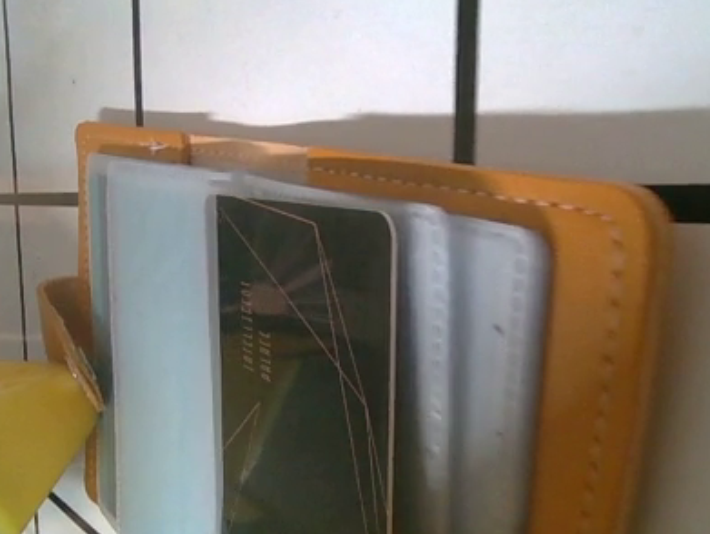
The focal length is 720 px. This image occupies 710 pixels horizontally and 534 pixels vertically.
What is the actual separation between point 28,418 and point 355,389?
106 millimetres

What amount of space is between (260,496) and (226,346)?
2.6 centimetres

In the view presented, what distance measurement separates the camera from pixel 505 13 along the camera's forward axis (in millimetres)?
91

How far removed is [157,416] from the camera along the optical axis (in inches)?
5.86

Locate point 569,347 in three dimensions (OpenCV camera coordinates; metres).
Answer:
(0.023, 0.009, 0.076)

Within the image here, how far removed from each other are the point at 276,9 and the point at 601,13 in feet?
0.21

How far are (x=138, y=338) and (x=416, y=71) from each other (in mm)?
86

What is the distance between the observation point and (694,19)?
73mm

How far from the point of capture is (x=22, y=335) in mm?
252

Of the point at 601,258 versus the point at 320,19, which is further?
the point at 320,19

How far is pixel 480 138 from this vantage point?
9.4cm

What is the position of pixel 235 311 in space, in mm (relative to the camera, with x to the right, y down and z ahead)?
(-20, 7, 119)

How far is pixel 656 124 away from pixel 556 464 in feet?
0.12

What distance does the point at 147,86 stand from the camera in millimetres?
166

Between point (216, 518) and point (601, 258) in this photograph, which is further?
point (216, 518)

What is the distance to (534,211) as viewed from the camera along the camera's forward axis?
3.10 inches

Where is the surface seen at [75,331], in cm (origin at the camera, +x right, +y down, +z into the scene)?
(-7.2, 1.7, 18.4)

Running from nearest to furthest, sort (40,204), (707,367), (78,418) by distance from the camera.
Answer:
(707,367) < (78,418) < (40,204)

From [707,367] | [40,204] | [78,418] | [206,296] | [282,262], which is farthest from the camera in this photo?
[40,204]

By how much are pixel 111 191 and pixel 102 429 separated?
0.205 feet

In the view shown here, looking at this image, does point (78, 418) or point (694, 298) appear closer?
point (694, 298)

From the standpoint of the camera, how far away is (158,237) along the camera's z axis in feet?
0.46

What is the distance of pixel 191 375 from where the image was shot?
0.13m
